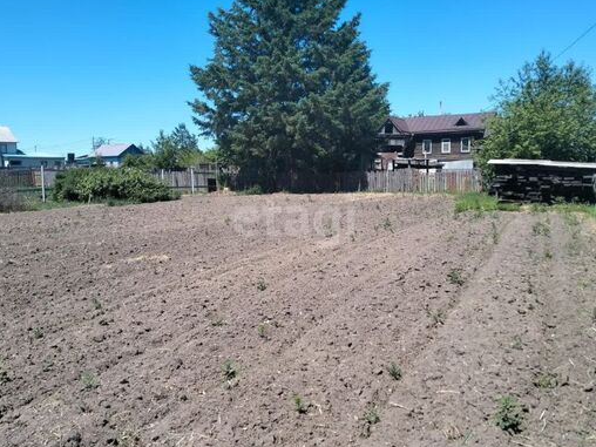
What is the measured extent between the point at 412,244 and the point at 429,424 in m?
7.43

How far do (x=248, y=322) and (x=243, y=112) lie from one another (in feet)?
107

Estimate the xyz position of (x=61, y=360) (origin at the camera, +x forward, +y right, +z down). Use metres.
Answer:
(5.04, -2.13, 1.24)

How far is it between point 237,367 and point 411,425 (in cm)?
161

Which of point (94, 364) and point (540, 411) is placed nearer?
point (540, 411)

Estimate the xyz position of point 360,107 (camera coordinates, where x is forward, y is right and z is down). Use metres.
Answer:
(35.08, 3.93, -7.29)

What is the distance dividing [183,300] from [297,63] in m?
30.3

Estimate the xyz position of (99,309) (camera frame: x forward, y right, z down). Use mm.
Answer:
(6705, -2387, 1027)

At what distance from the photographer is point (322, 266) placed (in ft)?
29.4

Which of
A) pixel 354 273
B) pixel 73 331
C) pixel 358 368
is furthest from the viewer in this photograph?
pixel 354 273

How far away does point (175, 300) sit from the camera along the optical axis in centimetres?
702

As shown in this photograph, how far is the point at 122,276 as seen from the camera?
8.74 m

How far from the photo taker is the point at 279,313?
626cm

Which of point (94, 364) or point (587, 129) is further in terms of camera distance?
point (587, 129)

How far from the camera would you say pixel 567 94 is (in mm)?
31503

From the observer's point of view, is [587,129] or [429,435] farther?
[587,129]

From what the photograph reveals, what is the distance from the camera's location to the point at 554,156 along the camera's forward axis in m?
26.1

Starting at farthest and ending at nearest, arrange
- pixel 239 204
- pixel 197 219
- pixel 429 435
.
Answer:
1. pixel 239 204
2. pixel 197 219
3. pixel 429 435

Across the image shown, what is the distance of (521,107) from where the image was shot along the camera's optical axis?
26882mm

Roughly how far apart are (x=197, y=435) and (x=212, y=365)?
3.73 ft

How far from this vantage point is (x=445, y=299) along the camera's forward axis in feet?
21.7

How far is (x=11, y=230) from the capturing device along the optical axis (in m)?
15.1

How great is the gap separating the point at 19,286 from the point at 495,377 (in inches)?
262
